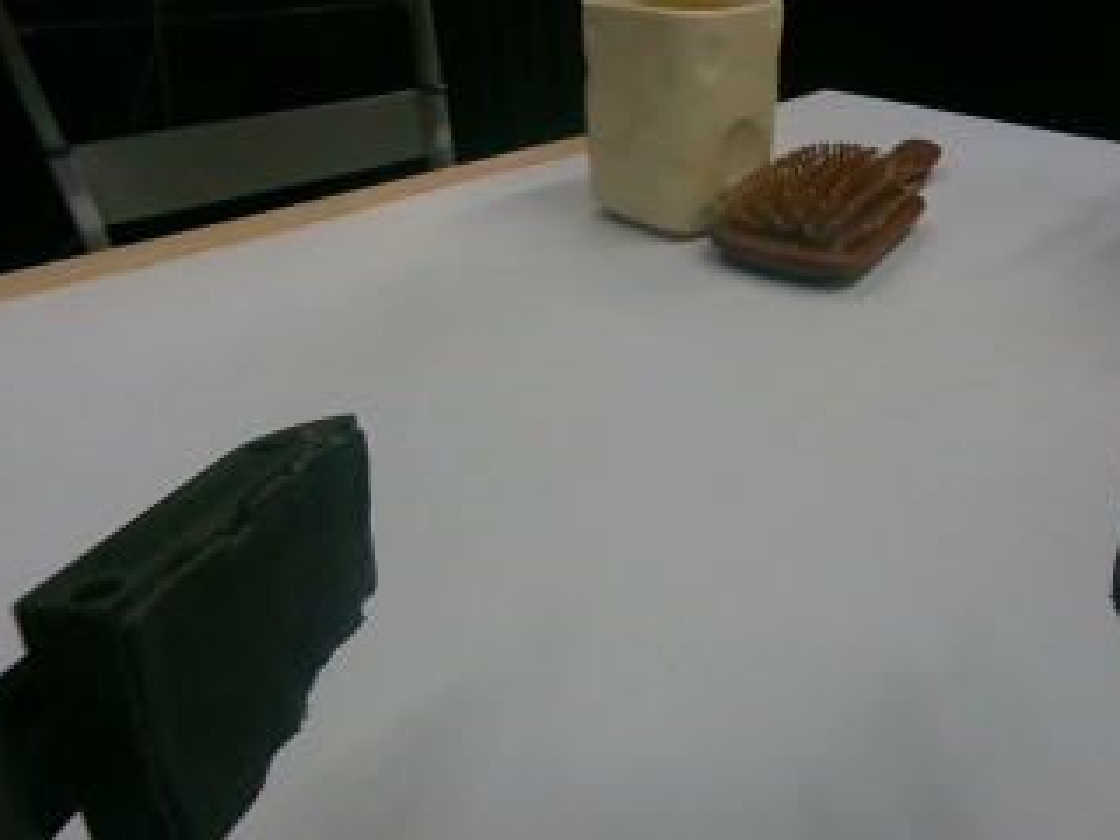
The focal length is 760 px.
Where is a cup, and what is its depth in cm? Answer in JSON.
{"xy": [680, 54], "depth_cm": 35.1}
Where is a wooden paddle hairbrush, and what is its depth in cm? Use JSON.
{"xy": [824, 208], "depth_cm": 36.2}
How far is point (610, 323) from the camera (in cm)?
32.7
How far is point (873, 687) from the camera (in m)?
0.178
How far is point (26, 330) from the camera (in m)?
0.315
